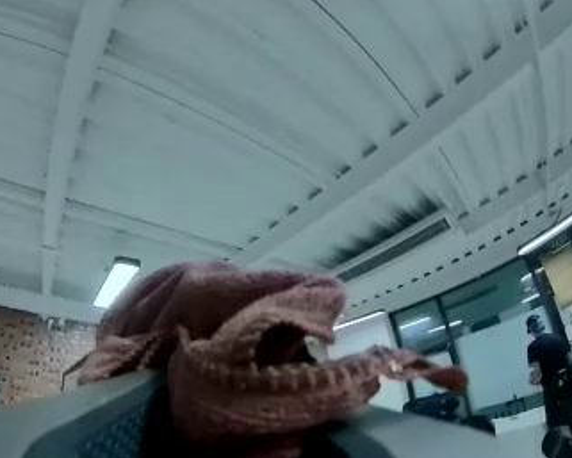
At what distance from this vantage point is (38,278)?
2.067 metres

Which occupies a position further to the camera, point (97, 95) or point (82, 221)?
point (82, 221)

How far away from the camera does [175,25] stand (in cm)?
86.0

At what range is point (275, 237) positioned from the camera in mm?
2182

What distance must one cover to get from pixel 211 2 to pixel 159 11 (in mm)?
201

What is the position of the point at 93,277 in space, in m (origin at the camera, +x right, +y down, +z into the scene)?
(-2.062, 0.533, 2.414)

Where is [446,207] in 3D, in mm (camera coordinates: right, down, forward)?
(1548, -205, 2559)

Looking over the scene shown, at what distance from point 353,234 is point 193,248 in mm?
1505

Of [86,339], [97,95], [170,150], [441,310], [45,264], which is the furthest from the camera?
[441,310]

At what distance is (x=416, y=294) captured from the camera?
4475 mm

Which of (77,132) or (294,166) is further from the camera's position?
(294,166)

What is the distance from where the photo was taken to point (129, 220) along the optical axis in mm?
1769

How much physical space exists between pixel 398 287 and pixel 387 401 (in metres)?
1.897

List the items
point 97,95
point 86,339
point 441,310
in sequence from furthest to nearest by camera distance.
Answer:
point 441,310, point 86,339, point 97,95

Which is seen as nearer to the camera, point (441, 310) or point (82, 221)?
point (82, 221)

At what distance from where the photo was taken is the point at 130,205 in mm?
1651

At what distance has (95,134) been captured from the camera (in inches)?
44.59

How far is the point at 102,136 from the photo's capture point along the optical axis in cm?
115.9

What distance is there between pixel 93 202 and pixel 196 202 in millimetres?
731

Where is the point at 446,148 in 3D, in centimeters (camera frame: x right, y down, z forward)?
(114.9, -55.4, 184.9)

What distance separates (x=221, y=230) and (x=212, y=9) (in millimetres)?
1585

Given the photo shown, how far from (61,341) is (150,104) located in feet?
8.818

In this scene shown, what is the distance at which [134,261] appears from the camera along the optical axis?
1.566 metres
